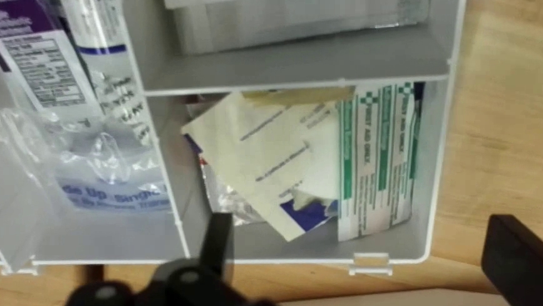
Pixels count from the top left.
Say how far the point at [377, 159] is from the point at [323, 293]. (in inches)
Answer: 5.2 in
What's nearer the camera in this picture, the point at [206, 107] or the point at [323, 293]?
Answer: the point at [206, 107]
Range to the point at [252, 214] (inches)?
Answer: 9.1 in
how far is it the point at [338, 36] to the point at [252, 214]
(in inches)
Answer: 3.9 in
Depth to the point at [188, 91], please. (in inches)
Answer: 6.4 in
